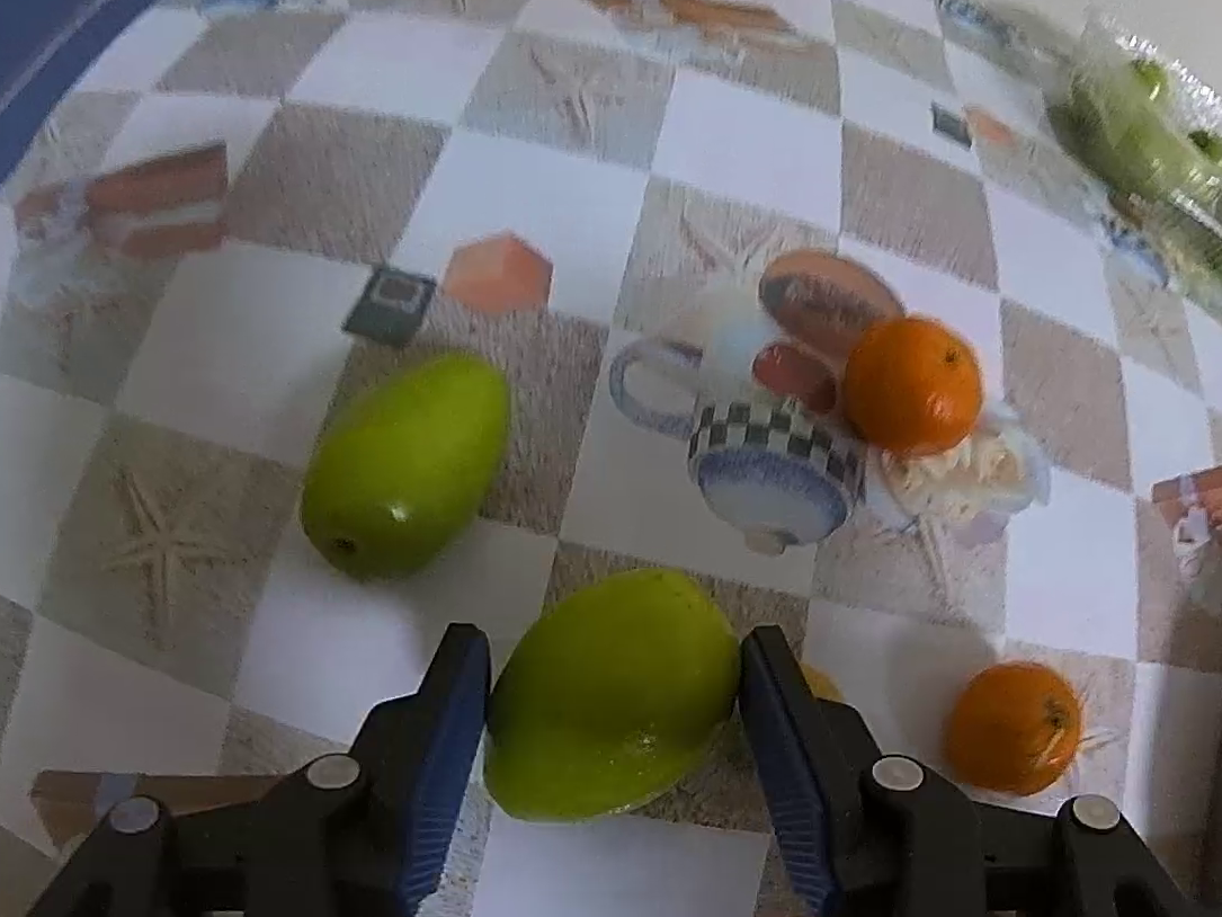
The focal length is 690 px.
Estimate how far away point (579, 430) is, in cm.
17.6
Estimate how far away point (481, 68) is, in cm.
21.8
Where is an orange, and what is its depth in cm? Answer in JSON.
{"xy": [909, 374], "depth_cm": 16.3}
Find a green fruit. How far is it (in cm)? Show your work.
Location: (409, 461)
Edges: (352, 404), (469, 521)
Size in the image = √((469 − 352)² + (521 − 404)²) = 165 px
Real size ≈ 3.5 cm
Distance = focal length × real size ÷ size in the image = 690 × 3.5 ÷ 165 = 14.6 cm
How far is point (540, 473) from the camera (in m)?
0.170
